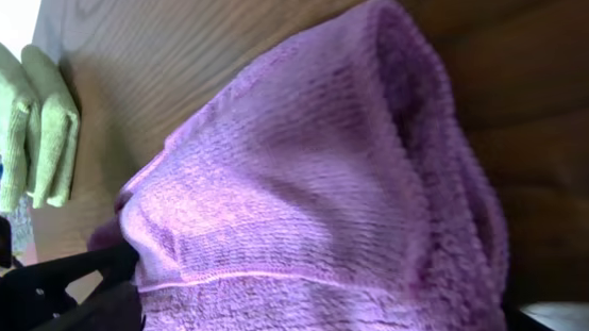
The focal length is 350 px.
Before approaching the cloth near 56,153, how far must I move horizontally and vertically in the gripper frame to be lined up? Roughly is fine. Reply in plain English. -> In the gripper's own frame, pointing the fingers straight at the cloth near 56,153 calls for a shift of 259 millimetres to the left and 50 millimetres down.
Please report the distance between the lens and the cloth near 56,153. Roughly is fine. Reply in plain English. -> The photo places the cloth near 56,153 at a depth of 368 millimetres.
